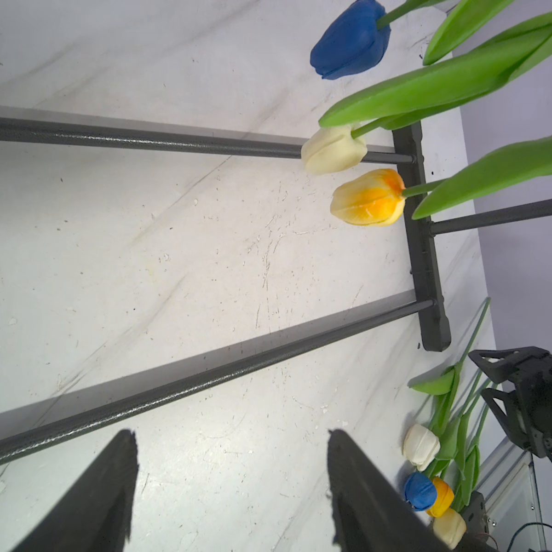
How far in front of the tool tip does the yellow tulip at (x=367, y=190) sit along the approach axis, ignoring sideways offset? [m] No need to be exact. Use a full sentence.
In the pointing direction, the distance still to close between the jaws and the yellow tulip at (x=367, y=190) is 0.11 metres.
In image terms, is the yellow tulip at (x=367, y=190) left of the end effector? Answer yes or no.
No
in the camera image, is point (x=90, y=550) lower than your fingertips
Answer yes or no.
Yes.
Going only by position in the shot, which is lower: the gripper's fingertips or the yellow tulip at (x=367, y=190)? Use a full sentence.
The gripper's fingertips are lower in the shot.
